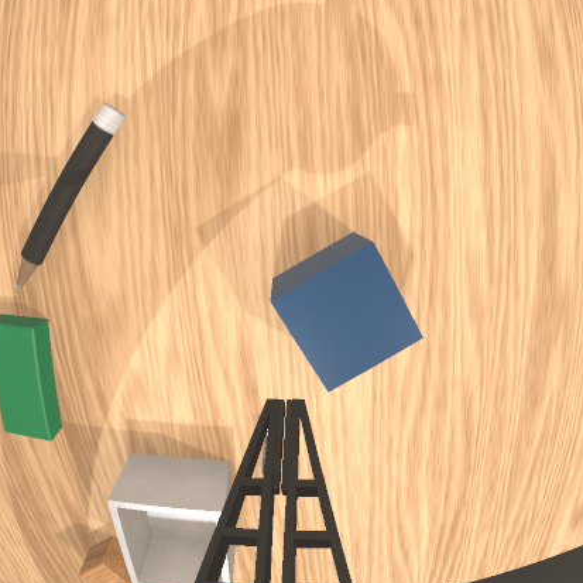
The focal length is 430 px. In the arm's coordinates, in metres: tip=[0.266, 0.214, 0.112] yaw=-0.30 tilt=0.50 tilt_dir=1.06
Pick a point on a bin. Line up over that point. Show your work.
Bin: pixel (170, 537)
Going straight down, the gripper lands at: (283, 320)
Gap right in the picture ≈ -0.111 m
Gap up in the picture ≈ -0.211 m
Picture right, in the arm's axes = (cos(yaw), sin(yaw)) = (cos(-0.30), sin(-0.30)) = (0.955, -0.296)
Picture up, in the arm's axes = (-sin(yaw), cos(yaw)) = (0.296, 0.955)
Move = gap right × picture right + gap up × picture up = -0.111 × (0.955, -0.296) + (-0.211) × (0.296, 0.955) = (-0.168, -0.169) m
Target = tip + move = (0.266, 0.214) + (-0.168, -0.169) = (0.098, 0.045) m
Length of the move = √((-0.168)² + (-0.169)²) = 0.238 m
Lined up to begin with (within 0.02 m)? 0.238 ≥ 0.02, so no
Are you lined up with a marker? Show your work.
Marker: pixel (68, 189)
Going straight down, the gripper lands at: (283, 320)
Gap right in the picture ≈ -0.137 m
Gap up in the picture ≈ 0.076 m
Picture right, in the arm's axes = (cos(yaw), sin(yaw)) = (cos(-0.30), sin(-0.30)) = (0.955, -0.296)
Picture up, in the arm's axes = (-sin(yaw), cos(yaw)) = (0.296, 0.955)
Move = gap right × picture right + gap up × picture up = -0.137 × (0.955, -0.296) + 0.076 × (0.296, 0.955) = (-0.108, 0.113) m
Target = tip + move = (0.266, 0.214) + (-0.108, 0.113) = (0.158, 0.327) m
Length of the move = √((-0.108)² + 0.113²) = 0.156 m
Lined up (within 0.02 m)? 0.156 ≥ 0.02, so no
